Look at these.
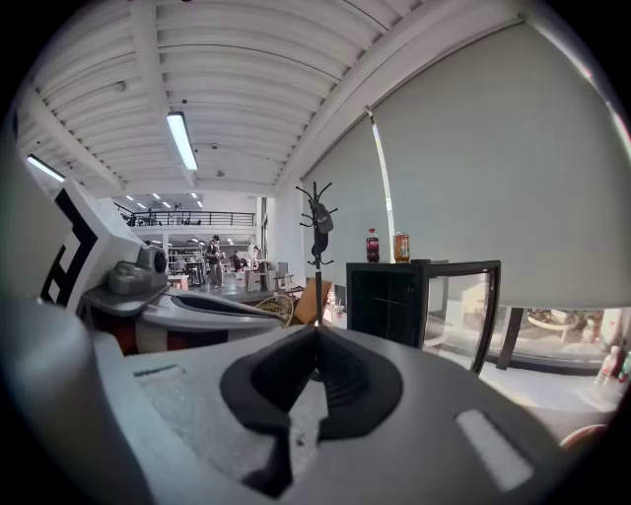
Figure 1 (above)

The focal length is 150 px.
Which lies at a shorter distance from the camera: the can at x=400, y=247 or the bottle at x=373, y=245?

The closer one is the can.

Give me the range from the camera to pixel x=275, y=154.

2.382 m, roughly.

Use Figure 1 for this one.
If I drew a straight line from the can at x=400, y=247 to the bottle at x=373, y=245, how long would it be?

About 0.146 m, straight-line.

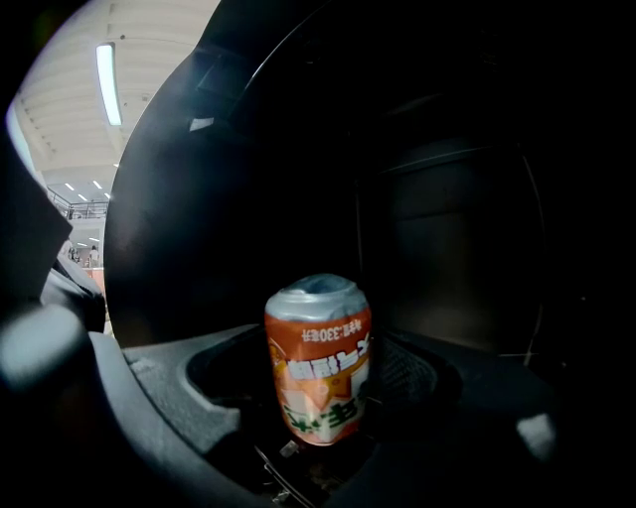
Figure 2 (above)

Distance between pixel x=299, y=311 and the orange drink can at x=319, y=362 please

Looks like 0.027 m.

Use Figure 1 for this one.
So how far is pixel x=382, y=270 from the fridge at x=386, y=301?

Straight line: 0.397 m.

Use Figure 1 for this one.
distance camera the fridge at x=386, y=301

Somewhere near 0.838 m.

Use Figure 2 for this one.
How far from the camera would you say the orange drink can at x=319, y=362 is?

About 0.061 m.

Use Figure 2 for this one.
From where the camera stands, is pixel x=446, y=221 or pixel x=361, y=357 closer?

That's pixel x=361, y=357.

